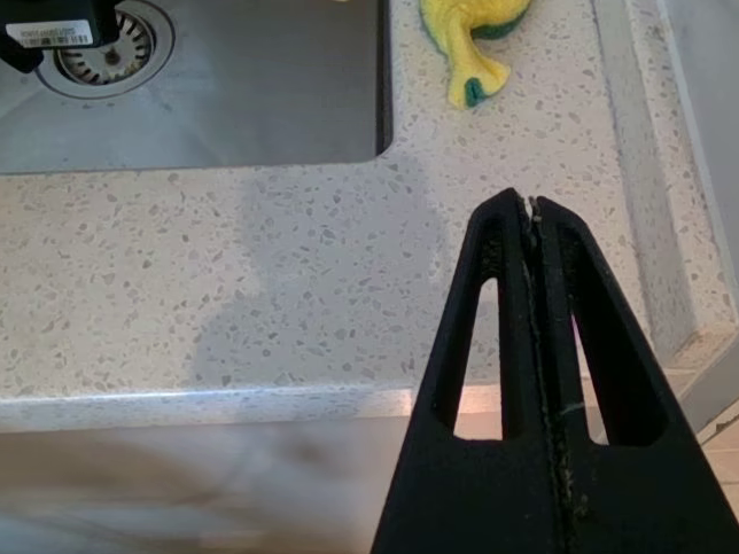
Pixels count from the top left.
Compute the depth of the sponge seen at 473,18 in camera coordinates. 339 millimeters
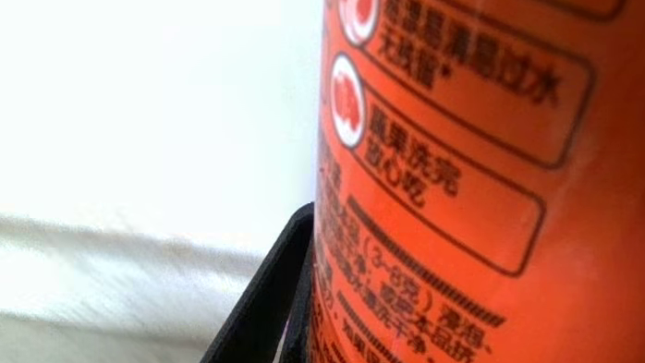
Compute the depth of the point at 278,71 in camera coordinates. 185 millimeters
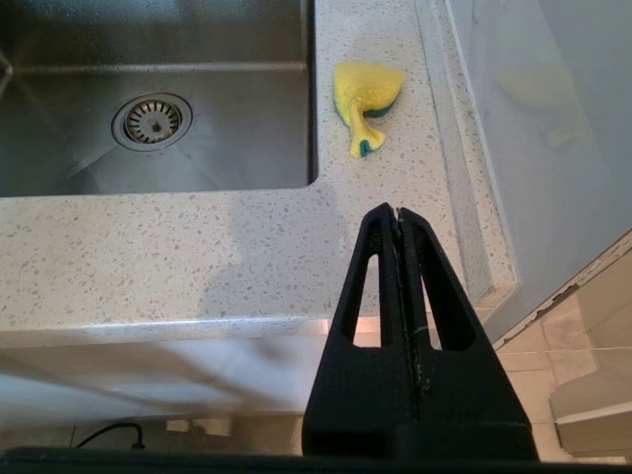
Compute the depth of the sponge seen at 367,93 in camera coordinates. 345 millimeters
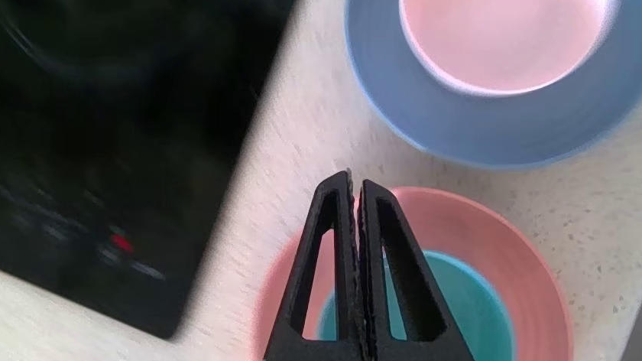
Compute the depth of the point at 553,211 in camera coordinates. 337 millimeters
